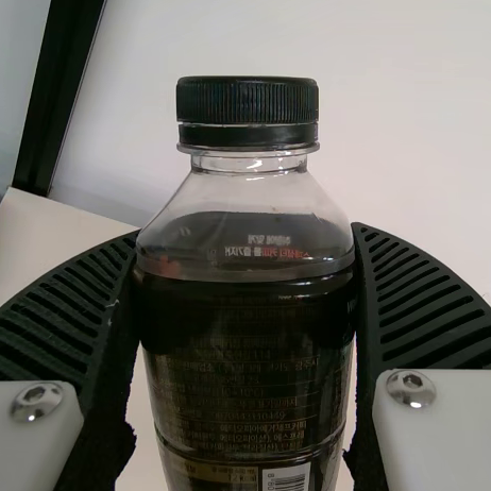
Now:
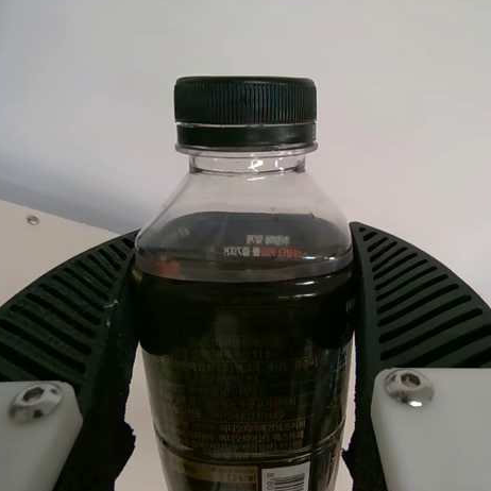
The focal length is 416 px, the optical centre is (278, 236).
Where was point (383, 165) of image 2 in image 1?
[488, 182]
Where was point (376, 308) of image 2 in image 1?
on the gripper
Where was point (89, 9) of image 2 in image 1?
[202, 41]
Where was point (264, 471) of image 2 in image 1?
moved
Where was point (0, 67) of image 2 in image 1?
[119, 100]
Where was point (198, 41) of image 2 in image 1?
[303, 65]
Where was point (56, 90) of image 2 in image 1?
[166, 119]
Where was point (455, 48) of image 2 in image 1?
out of view
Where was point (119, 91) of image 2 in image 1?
hidden
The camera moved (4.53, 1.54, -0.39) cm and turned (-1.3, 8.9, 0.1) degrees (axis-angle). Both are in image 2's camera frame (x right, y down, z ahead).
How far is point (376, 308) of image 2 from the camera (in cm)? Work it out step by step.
Match in image 1: it moves with the camera, so can't triangulate
Estimated depth ~ 9.4 cm
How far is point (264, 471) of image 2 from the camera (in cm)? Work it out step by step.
Match in image 1: it moved, so can't triangulate
Estimated depth ~ 10.6 cm
